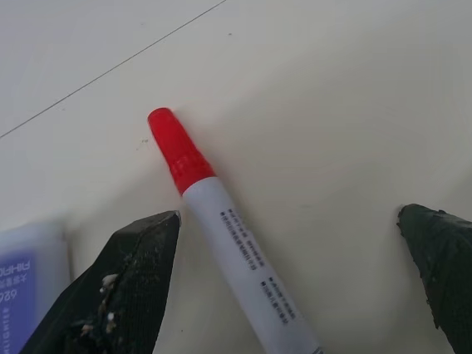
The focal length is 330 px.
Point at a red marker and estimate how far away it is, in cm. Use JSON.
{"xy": [242, 266], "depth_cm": 9.7}
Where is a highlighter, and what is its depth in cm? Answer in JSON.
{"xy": [21, 277], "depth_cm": 10.3}
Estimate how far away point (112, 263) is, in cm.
6.7
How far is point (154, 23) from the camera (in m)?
0.16
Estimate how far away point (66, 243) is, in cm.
11.7
